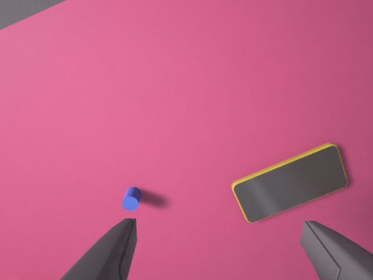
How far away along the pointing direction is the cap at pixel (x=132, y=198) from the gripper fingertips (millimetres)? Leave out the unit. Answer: 139
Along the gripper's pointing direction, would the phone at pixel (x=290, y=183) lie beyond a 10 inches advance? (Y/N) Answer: N
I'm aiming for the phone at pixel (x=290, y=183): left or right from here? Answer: right
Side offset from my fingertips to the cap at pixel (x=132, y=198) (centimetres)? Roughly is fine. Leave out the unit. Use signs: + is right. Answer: -9
